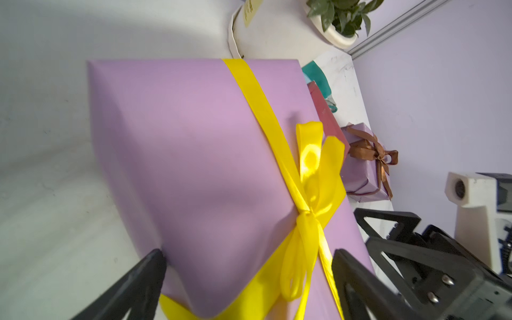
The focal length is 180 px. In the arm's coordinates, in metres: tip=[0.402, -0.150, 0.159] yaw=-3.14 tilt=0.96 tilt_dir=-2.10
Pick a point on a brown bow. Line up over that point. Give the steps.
Brown bow: at (363, 150)
Spot straight below the gripper: (250, 258)
Error right in the picture ≈ 0.323 m
Error up in the picture ≈ 0.143 m
Picture right, in the arm's axes = (cos(yaw), sin(yaw)) = (cos(-3.14), sin(-3.14)) = (-1.000, -0.002)
Picture up, in the arm's axes = (-sin(yaw), cos(yaw)) = (0.002, -1.000)
Move = error right × picture right + error up × picture up = 0.323 × (-1.000, -0.002) + 0.143 × (0.002, -1.000) = (-0.323, -0.144) m
Goal = tip + move = (0.402, -0.150) + (-0.323, -0.144) = (0.079, -0.294) m
Length of the move = √((-0.323)² + (-0.144)²) = 0.354 m
Lined up already (within 0.02 m)? 0.354 ≥ 0.02, so no
